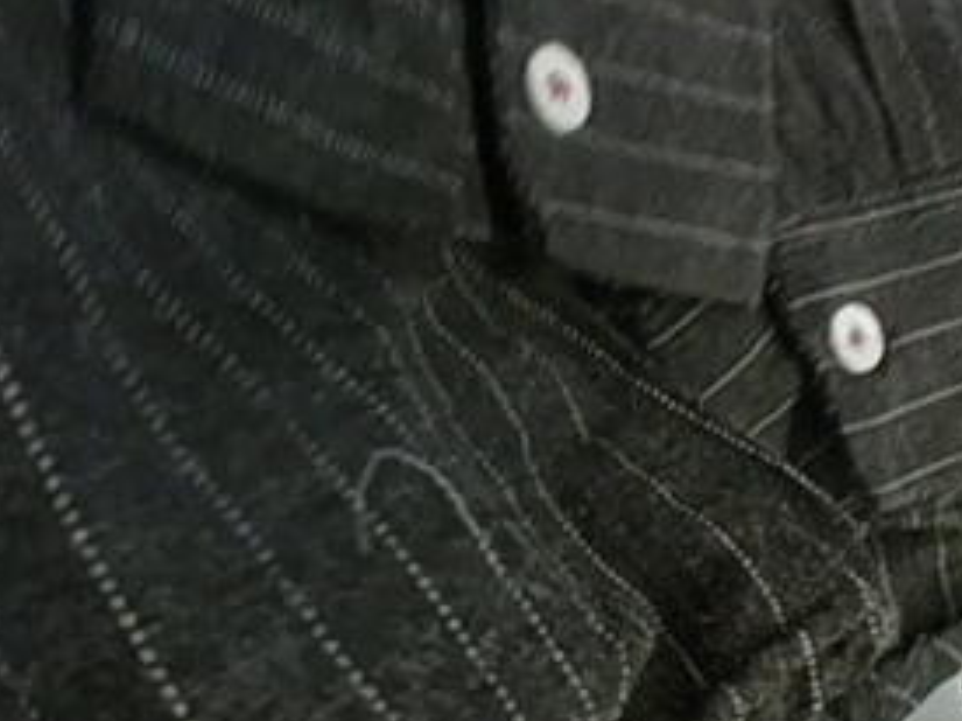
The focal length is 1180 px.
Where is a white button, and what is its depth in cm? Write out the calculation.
Location: (557, 92)
Edge pixels: (557, 43), (557, 134)
Apparent size = 134 - 43 = 91 px
Actual size ~ 1.2 cm
Depth = focal length * actual size / apparent size = 1180 * 1.2 / 91 = 15.6 cm
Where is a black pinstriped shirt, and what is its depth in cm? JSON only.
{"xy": [442, 180], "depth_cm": 14.4}
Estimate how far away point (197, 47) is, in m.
0.121
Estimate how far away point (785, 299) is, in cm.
18.2
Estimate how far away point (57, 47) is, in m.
0.114
